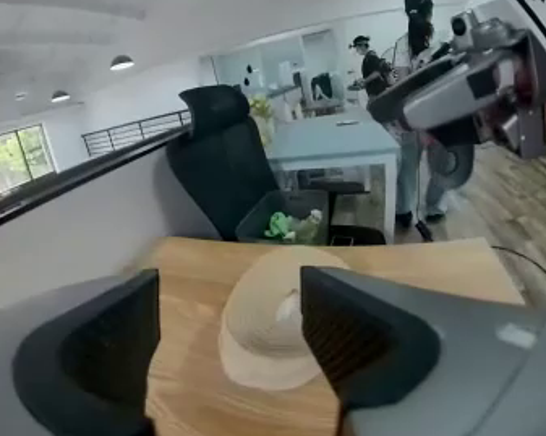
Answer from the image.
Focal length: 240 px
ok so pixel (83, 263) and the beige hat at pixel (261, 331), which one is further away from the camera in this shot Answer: pixel (83, 263)
